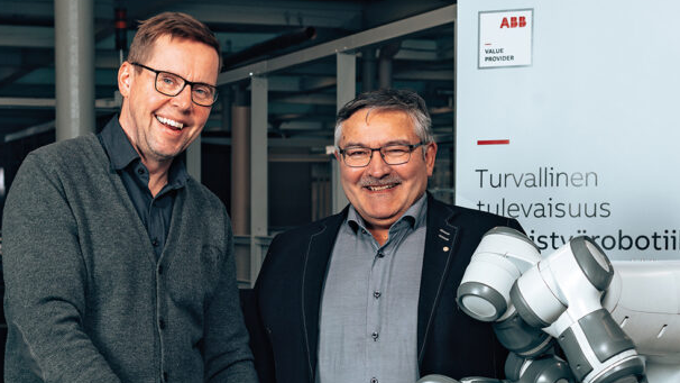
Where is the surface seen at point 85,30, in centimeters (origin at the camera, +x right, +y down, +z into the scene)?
(-130, -82, 429)

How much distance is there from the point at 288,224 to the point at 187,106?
26.8ft

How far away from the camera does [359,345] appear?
1.87m

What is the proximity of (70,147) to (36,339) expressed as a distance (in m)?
0.38

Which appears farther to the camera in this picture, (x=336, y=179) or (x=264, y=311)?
(x=336, y=179)

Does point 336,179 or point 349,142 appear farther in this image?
point 336,179

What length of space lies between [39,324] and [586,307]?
889 millimetres

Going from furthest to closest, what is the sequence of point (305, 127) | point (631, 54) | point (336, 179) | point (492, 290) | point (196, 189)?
point (305, 127)
point (336, 179)
point (631, 54)
point (196, 189)
point (492, 290)

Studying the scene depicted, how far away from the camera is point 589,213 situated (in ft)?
7.65

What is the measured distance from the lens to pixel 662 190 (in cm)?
228

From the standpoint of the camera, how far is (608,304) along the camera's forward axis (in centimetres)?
140

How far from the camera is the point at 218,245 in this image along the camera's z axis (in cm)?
173

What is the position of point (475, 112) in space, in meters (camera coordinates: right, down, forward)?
(0.40, -0.23, 2.47)

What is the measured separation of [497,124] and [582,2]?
41 cm

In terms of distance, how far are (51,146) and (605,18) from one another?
1539mm

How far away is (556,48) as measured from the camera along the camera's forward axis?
237 cm

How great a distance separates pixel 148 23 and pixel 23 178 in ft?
1.24

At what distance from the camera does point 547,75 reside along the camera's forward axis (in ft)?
7.82

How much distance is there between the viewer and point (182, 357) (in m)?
1.58

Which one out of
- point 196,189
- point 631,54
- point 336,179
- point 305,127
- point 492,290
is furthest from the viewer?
point 305,127

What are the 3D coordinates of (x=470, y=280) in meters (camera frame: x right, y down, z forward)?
(0.22, 0.15, 1.42)

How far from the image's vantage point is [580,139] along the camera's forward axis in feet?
7.78

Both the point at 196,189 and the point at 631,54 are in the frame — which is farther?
the point at 631,54
